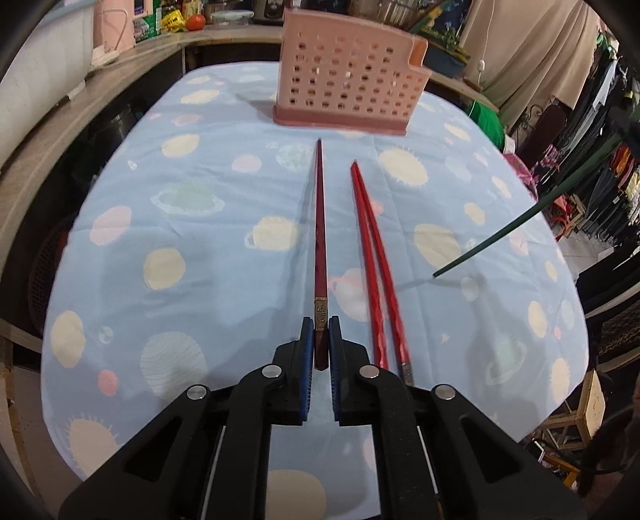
Give me the depth of the pink holder at (348,72). Use centimetres. Roughly is fine. Digits only. 22
How far away does point (287,314) sit from the point where this was shot, in centimetres? Roughly is fine. Digits only. 16
For point (185,349) and point (245,268), which is farther from the camera? point (245,268)
How far apart are point (185,349) and point (287,314) in real space, point to point, in centimetres? Roughly is fine. Digits only. 7
Range to point (294,183), in centimetres? Roughly is fine. Digits only. 22
What's the depth to point (182,389), in centimetres? Roughly is fine. Digits only. 12
How far into the scene is point (339,266), counting from the camera, in centimetres? Roughly is fine. Digits only. 18
